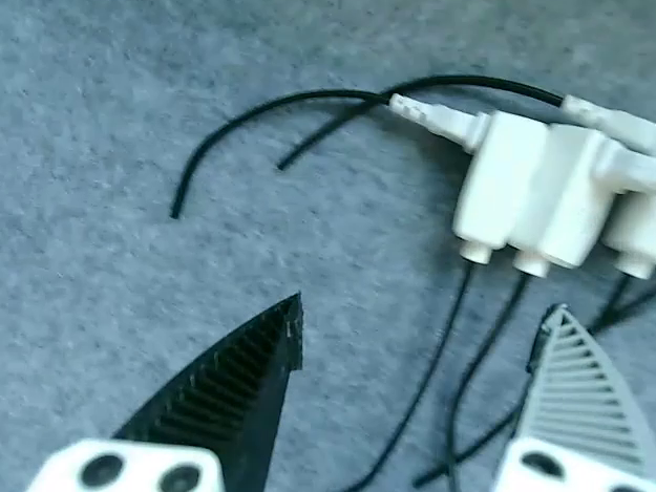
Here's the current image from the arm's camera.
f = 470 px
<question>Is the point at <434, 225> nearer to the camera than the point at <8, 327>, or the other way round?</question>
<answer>The point at <434, 225>.</answer>
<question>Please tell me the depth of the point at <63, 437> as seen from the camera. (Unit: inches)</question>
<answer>About 9.9 inches.</answer>
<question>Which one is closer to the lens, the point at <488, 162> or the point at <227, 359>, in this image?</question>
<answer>The point at <227, 359>.</answer>
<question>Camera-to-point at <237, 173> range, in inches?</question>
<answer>About 8.8 inches.</answer>
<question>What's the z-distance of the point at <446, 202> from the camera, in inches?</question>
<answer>About 8.3 inches.</answer>
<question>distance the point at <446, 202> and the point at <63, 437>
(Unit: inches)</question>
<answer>About 9.1 inches.</answer>
